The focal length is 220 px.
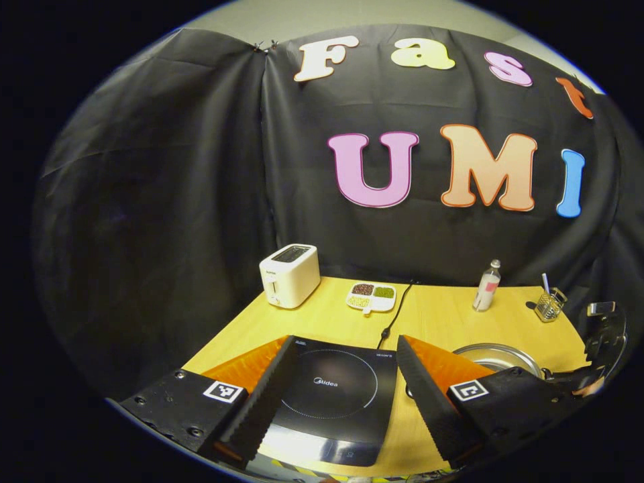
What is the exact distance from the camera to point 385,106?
0.540 metres

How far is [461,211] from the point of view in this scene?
0.572 metres

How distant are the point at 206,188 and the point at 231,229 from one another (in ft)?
0.614

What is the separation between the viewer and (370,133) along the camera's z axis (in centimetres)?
60.2

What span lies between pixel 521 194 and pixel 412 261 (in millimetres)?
479

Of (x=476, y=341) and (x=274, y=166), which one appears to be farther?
(x=274, y=166)

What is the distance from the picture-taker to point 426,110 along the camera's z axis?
48.6 cm

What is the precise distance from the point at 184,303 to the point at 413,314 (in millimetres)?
683

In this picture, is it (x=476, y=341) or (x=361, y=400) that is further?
(x=476, y=341)

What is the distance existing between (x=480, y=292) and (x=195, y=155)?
0.970 m

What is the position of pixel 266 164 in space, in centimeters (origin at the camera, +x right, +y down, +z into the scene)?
(-23.1, -35.3, 80.6)

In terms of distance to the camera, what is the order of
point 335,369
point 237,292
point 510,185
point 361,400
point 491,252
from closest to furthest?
point 361,400 → point 335,369 → point 510,185 → point 491,252 → point 237,292

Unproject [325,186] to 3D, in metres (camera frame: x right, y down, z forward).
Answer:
(0.010, -0.225, 0.745)

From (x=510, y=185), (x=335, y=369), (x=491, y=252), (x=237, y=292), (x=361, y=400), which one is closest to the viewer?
(x=361, y=400)

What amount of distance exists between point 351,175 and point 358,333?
1.841ft

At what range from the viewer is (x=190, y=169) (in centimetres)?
50.4

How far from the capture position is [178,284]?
19.86 inches

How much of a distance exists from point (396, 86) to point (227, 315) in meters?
1.054

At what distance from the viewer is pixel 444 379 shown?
0.233ft

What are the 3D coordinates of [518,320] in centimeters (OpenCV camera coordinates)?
(58.6, 27.6, 40.1)

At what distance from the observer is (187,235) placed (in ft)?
1.746

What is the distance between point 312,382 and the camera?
321 millimetres

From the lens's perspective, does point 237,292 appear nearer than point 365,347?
No
